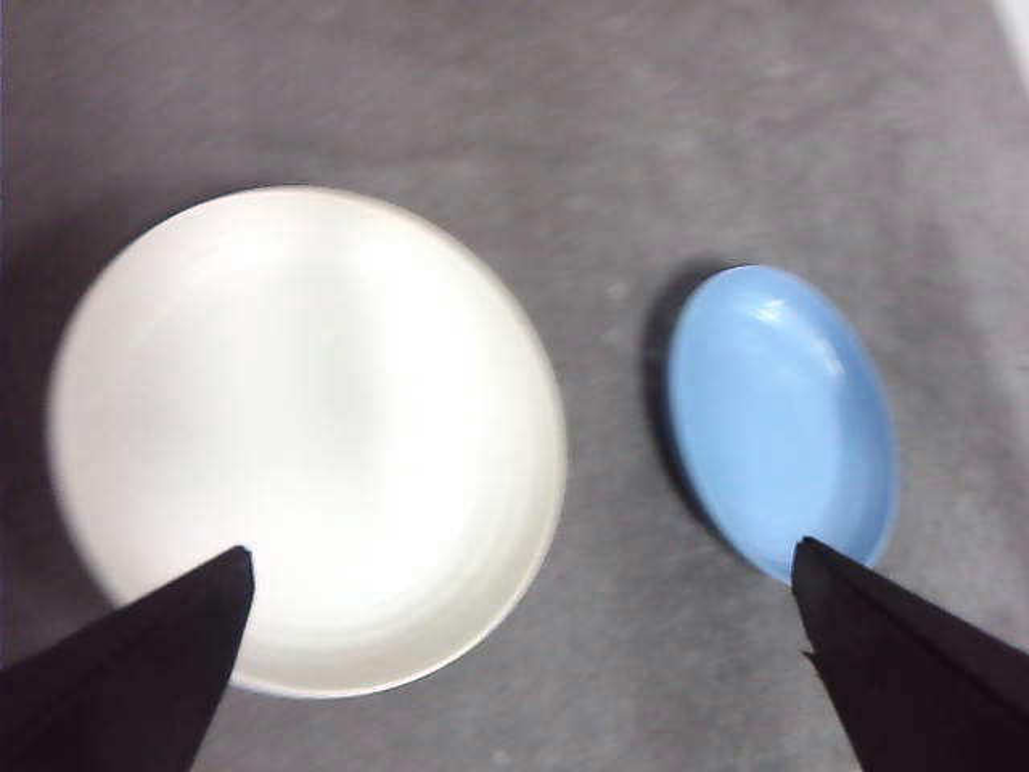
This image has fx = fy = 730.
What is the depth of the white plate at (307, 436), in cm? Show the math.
Actual span ≈ 20.4 cm
Edge pixels: (89, 291), (529, 585)
Apparent span = √((529 − 89)² + (585 − 291)²) = 529 px
Depth = focal length × actual span ÷ apparent span = 730 × 20.4 ÷ 529 = 28.2 cm
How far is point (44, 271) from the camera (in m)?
0.270
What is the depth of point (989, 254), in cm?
71.9
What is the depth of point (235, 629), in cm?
11.6
